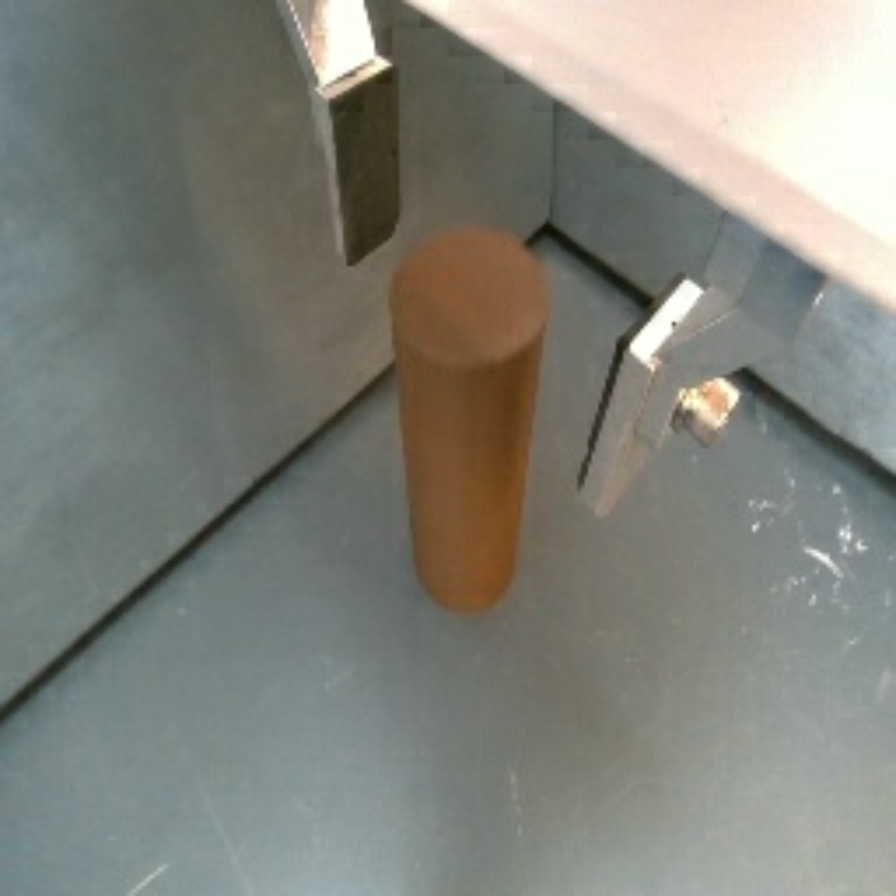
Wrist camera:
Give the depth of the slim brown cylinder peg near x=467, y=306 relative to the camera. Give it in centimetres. ~13.6 cm
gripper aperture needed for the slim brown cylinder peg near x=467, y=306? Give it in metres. ~0.034 m
